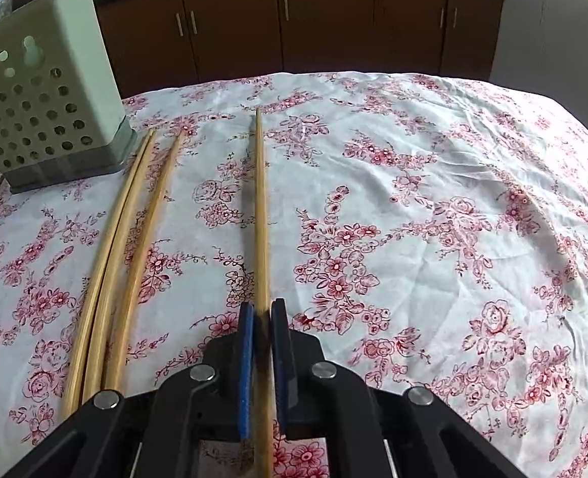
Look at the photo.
* **depth to point column 348, row 263:** 0.15 m
* **farther from viewpoint point column 233, row 128 vs point column 387, row 50:** Point column 387, row 50
* **depth reading for point column 313, row 312:** 0.13 m
* **point column 299, row 100 depth:** 0.27 m
* **estimated 3D distance, point column 288, row 144 to point column 233, row 128:** 0.05 m
